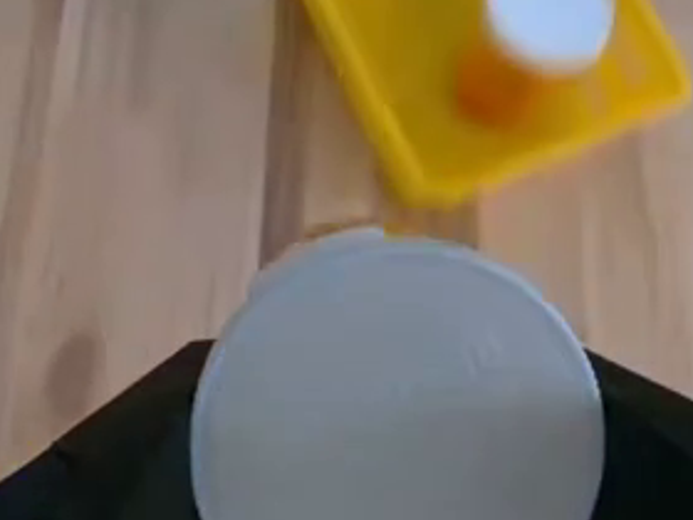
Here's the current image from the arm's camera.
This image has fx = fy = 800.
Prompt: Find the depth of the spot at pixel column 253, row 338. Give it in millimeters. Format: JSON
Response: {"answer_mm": 75}

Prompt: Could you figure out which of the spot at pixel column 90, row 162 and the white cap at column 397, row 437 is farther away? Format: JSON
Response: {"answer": "spot at pixel column 90, row 162"}

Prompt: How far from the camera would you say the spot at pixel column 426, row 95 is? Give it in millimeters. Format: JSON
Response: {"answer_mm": 334}

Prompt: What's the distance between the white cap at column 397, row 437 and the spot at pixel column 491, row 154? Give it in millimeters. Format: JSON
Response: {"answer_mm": 265}

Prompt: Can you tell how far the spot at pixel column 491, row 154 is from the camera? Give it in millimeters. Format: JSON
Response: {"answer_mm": 329}

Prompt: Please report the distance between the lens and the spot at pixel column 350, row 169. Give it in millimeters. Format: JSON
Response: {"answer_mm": 323}

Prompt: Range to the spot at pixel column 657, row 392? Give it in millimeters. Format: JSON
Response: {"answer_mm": 90}

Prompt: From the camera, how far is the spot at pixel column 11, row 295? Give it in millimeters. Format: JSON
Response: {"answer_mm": 292}

